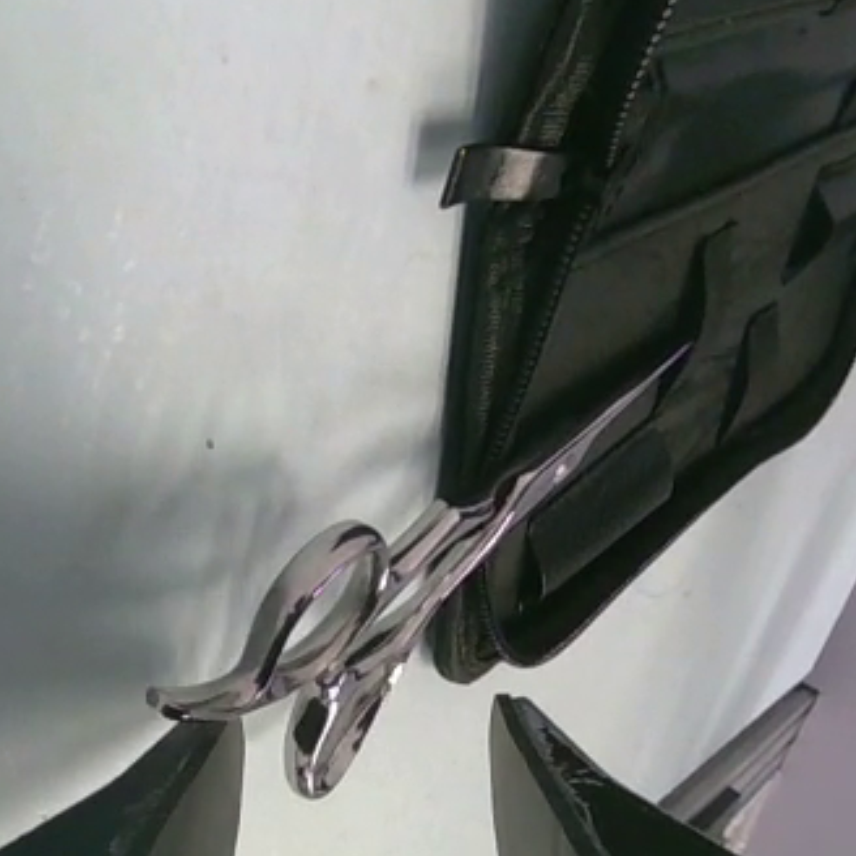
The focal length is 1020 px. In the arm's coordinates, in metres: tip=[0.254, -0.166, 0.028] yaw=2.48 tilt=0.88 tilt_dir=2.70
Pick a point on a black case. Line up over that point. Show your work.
Black case: pixel (734, 105)
Where the gripper would land: (296, 663)
Error right in the picture ≈ 0.128 m
Error up in the picture ≈ 0.053 m
Picture right, in the arm's axes = (cos(yaw), sin(yaw)) = (cos(2.48), sin(2.48)) = (-0.789, 0.614)
Picture up, in the arm's axes = (-sin(yaw), cos(yaw)) = (-0.614, -0.789)
Move = error right · picture right + error up · picture up = 0.128 · (-0.789, 0.614) + 0.053 · (-0.614, -0.789) = (-0.134, 0.037) m
Goal = tip + move = (0.254, -0.166) + (-0.134, 0.037) = (0.120, -0.129) m
Distance to move = √((-0.134)² + 0.037²) = 0.139 m
Already lined up (within 0.02 m)? 0.139 ≥ 0.02, so no
